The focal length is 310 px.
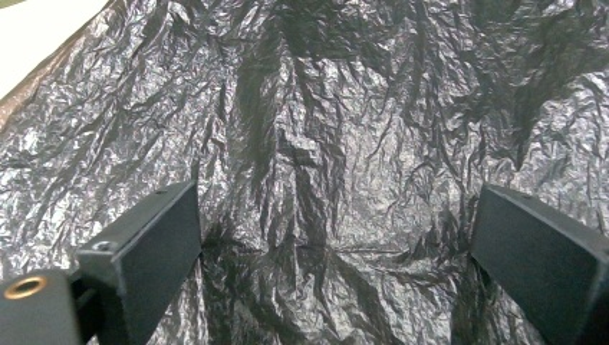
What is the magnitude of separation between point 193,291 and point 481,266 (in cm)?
8.5

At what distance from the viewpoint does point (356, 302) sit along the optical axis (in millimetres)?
107

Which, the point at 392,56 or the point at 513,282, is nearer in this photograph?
the point at 513,282

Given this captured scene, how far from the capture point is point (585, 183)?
112mm

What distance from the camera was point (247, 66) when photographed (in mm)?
142

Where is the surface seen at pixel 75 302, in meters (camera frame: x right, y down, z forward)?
(-0.041, 0.024, 0.056)

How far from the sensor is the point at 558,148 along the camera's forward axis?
12.2cm

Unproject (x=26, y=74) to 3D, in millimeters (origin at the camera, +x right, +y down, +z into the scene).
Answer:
(-120, -43, 134)

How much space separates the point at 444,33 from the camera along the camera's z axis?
150 millimetres

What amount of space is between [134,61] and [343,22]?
101 mm

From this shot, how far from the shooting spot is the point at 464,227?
9.8 centimetres

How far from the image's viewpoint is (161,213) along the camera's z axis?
2.88 inches

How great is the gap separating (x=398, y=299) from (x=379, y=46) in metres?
0.110

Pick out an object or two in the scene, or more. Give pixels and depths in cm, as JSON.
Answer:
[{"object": "crinkled black bin bag", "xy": [316, 130], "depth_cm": 13.0}]

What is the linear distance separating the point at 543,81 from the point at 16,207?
0.729ft

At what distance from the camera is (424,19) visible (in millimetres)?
153

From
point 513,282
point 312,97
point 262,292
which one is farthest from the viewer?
point 312,97

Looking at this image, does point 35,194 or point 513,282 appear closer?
point 513,282
